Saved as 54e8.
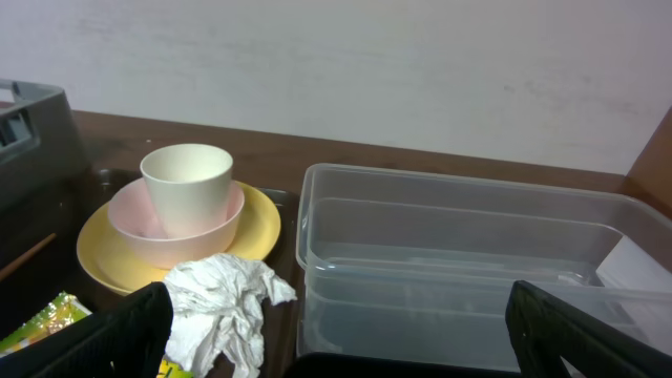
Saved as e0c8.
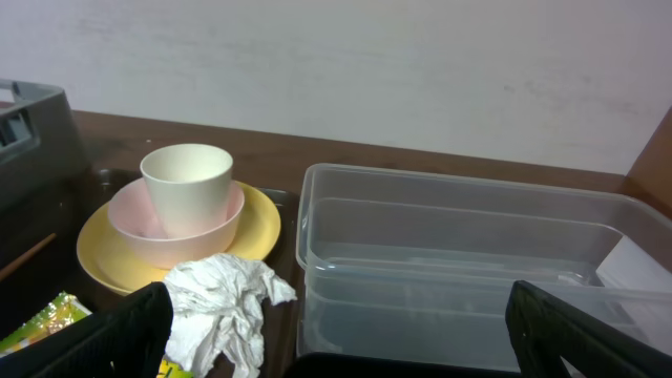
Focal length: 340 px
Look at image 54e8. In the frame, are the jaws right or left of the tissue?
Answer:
right
